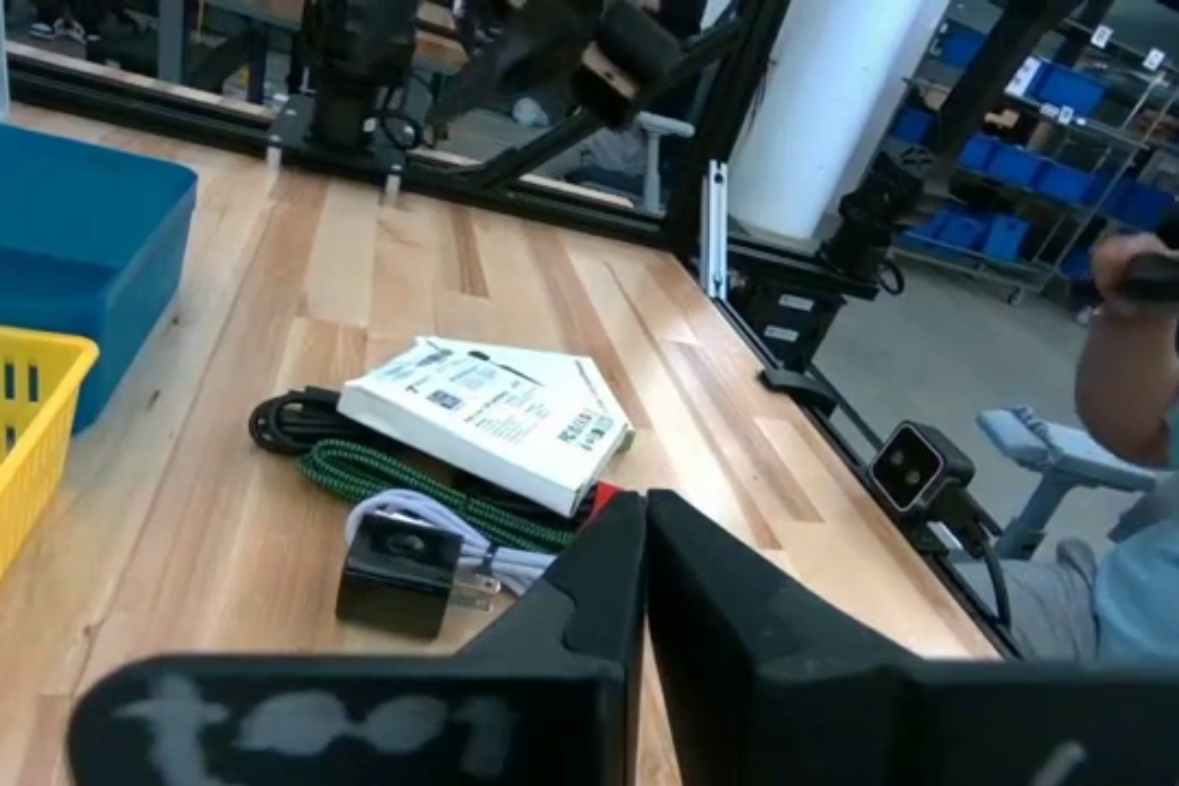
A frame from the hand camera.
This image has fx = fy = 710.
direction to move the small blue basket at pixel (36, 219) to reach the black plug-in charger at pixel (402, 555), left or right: right
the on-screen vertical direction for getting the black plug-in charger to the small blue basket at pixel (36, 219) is up
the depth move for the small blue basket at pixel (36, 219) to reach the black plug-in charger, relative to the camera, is closer
